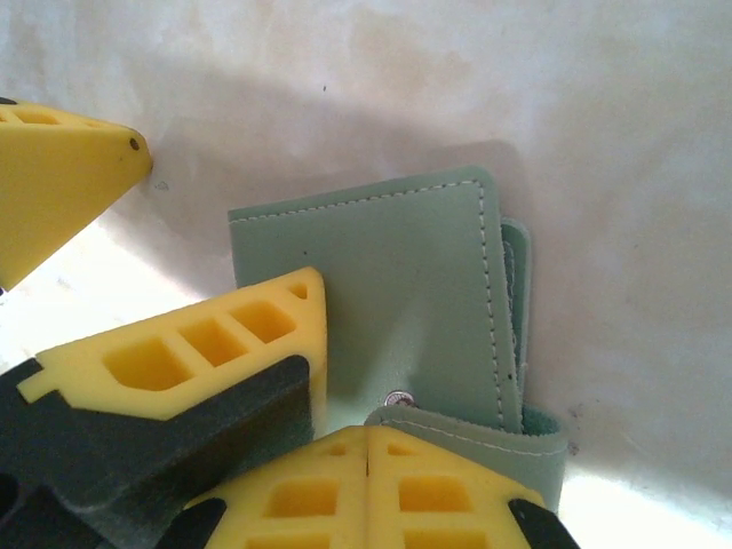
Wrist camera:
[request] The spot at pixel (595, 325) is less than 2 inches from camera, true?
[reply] Nope
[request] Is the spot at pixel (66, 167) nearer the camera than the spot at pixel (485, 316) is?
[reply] Nope
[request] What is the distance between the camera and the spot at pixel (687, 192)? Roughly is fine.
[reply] About 3 inches
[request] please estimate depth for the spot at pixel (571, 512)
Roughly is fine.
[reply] About 4 inches
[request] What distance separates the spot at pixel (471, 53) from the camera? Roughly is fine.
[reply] About 4 inches
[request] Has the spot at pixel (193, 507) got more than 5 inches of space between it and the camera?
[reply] Nope
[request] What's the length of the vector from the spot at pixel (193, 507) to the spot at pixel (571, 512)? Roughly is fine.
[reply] About 3 inches
